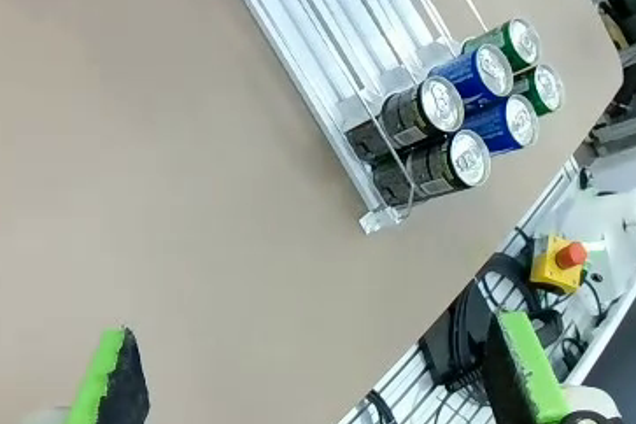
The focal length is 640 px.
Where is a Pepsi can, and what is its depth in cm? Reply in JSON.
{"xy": [480, 74], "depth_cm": 56.1}
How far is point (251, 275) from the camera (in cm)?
55.3
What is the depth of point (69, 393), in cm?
44.8
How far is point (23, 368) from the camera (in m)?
0.436
